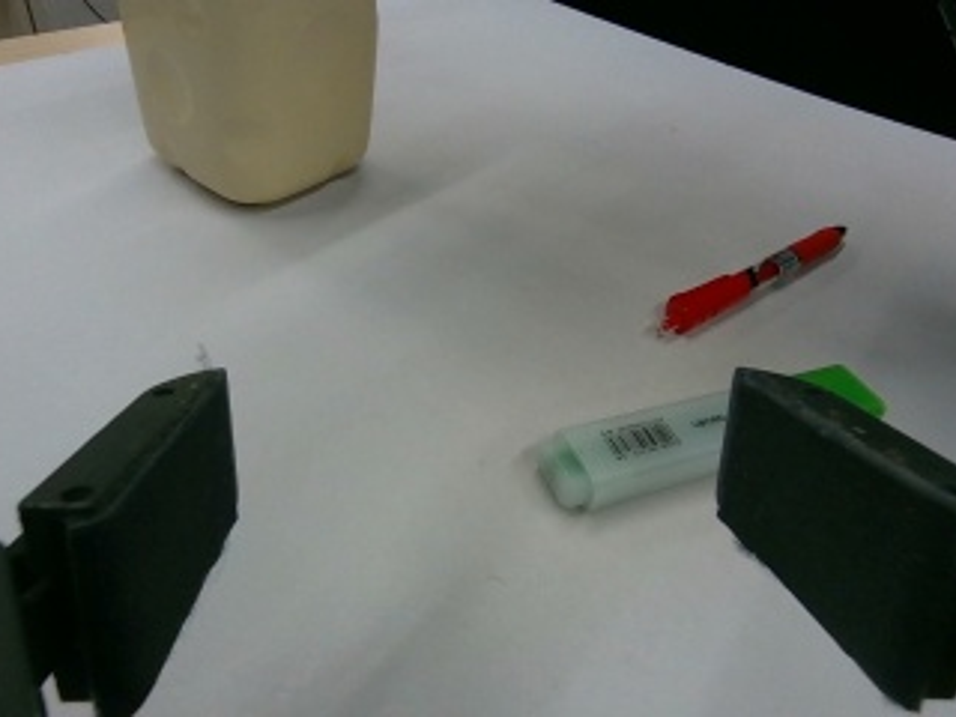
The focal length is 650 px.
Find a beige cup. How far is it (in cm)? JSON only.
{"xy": [249, 91], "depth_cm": 23.9}
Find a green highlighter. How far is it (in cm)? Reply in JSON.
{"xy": [673, 440], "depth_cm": 19.3}
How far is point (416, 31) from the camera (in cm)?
48.4
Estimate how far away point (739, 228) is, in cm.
32.3
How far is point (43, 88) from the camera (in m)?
0.347
